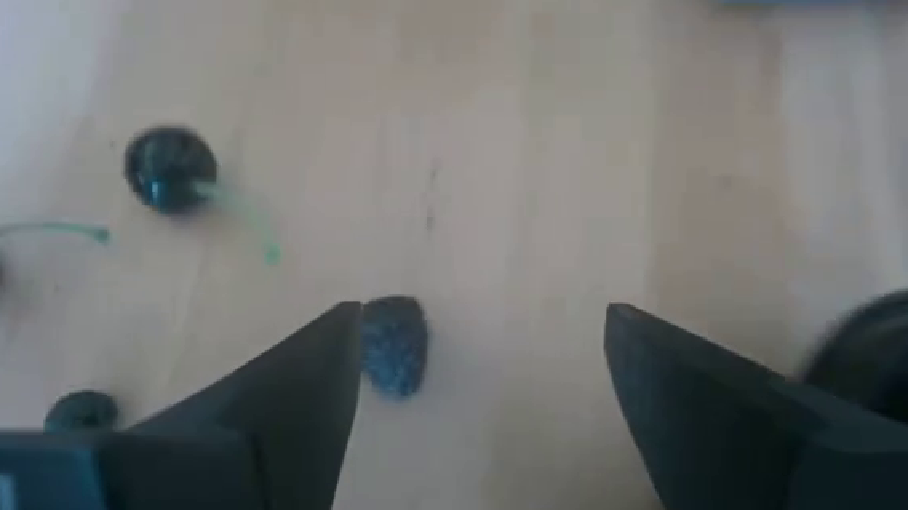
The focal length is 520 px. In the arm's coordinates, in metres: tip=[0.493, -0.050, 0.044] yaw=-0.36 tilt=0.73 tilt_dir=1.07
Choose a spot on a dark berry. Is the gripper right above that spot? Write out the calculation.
Dark berry: pixel (394, 346)
Spot straight below the gripper: (444, 368)
Offset right in the picture: about -0.016 m
Offset up in the picture: about 0.003 m
Picture right, in the arm's axes = (cos(yaw), sin(yaw)) = (cos(-0.36), sin(-0.36)) = (0.936, -0.352)
Picture up, in the arm's axes = (-sin(yaw), cos(yaw)) = (0.352, 0.936)
Move = offset right * picture right + offset up * picture up = -0.016 * (0.936, -0.352) + 0.003 * (0.352, 0.936) = (-0.014, 0.008) m
New position = tip + move = (0.493, -0.050) + (-0.014, 0.008) = (0.479, -0.042) m
Distance to move = sqrt((-0.014)^2 + 0.008^2) = 0.016 m
Lined up (within 0.02 m)? 0.016 < 0.02, so yes
